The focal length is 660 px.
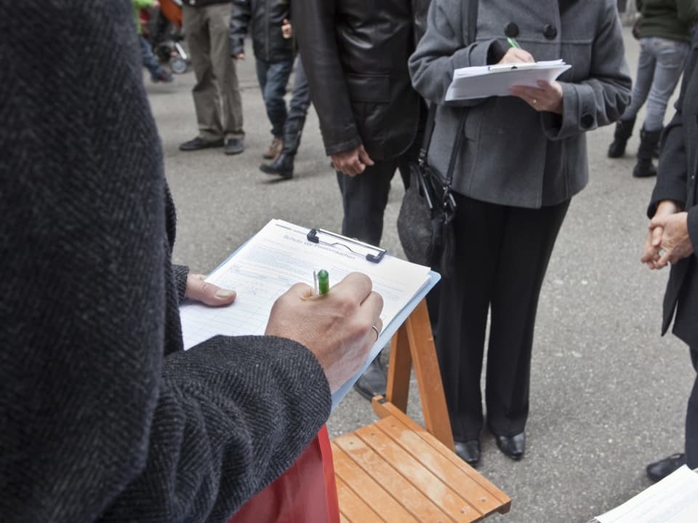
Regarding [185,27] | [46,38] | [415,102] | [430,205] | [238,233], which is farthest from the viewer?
[185,27]

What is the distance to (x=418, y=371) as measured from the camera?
1.52 metres

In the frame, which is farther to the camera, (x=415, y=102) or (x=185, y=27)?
(x=185, y=27)

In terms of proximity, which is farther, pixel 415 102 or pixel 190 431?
pixel 415 102

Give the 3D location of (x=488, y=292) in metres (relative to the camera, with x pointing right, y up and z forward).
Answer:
(0.42, -0.09, 2.00)

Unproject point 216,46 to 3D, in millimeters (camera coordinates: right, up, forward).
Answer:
(-987, 1595, 4902)

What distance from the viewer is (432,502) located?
1428 millimetres

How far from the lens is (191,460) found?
622 millimetres

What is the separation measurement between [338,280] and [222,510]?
51 centimetres

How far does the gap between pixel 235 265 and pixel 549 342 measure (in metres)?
1.92

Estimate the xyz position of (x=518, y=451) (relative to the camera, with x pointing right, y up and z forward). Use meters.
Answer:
(0.56, -0.63, 2.17)

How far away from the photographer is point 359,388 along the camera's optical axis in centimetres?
250

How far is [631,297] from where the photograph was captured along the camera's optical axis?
3125mm

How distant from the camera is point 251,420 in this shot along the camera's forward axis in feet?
2.30

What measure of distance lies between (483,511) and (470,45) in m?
1.11

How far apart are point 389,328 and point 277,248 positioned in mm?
300

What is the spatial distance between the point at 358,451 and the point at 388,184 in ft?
3.69

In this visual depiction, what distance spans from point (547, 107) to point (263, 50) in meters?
3.33

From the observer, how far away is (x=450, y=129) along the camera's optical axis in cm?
180

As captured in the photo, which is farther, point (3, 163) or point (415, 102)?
point (415, 102)

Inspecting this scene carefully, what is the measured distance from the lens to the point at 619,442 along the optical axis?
7.38ft

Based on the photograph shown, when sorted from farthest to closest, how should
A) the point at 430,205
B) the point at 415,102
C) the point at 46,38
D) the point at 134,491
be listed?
1. the point at 415,102
2. the point at 430,205
3. the point at 134,491
4. the point at 46,38

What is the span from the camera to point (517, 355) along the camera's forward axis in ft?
6.77
